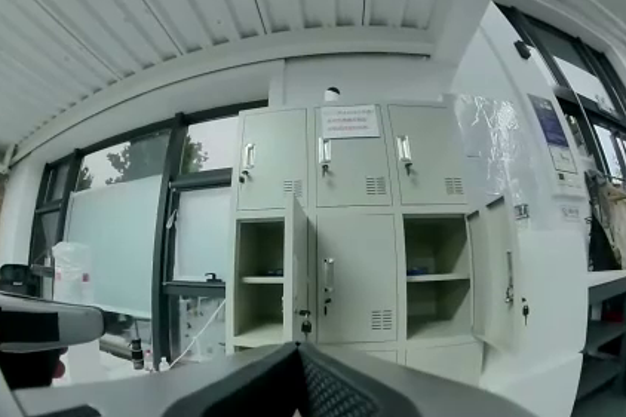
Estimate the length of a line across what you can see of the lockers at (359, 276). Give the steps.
True size ~ 24.8 cm
Opposite edges: (320, 277), (395, 276)
Apparent size = sqrt((395 - 320)**2 + (277 - 276)**2) = 75 px
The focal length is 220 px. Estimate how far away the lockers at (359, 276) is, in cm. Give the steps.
Distance = focal length * true size / apparent size = 220 * 24.8 / 75 = 72.7 cm
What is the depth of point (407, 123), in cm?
76.8
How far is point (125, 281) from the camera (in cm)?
169.6
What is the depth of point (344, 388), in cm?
6.7
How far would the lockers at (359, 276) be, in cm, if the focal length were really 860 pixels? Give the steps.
Distance = focal length * true size / apparent size = 860 * 24.8 / 75 = 284.4 cm
